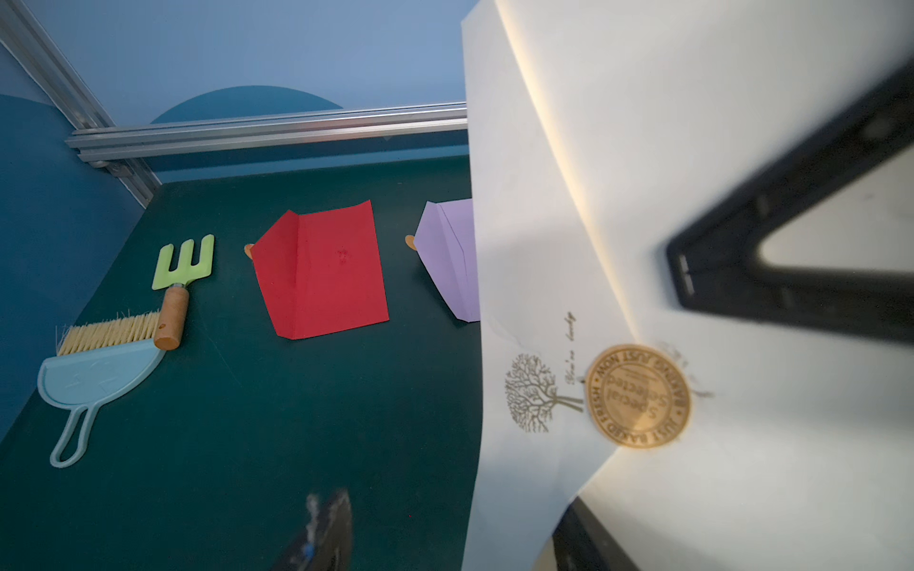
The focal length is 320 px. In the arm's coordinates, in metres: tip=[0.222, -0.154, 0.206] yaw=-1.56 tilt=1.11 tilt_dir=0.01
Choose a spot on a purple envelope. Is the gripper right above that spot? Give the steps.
Purple envelope: at (445, 241)
Spot straight below the gripper: (450, 538)
Gap right in the picture ≈ -0.007 m
Gap up in the picture ≈ 0.315 m
Picture right, in the arm's axes = (cos(yaw), sin(yaw)) = (cos(-1.56), sin(-1.56)) = (0.011, -1.000)
Picture up, in the arm's axes = (-sin(yaw), cos(yaw)) = (1.000, 0.011)
Move = gap right × picture right + gap up × picture up = -0.007 × (0.011, -1.000) + 0.315 × (1.000, 0.011) = (0.315, 0.010) m
Target = tip + move = (0.222, -0.154) + (0.315, 0.010) = (0.537, -0.144) m
Distance to move = √(0.315² + 0.010²) = 0.315 m
Lined up (within 0.02 m)? 0.315 ≥ 0.02, so no
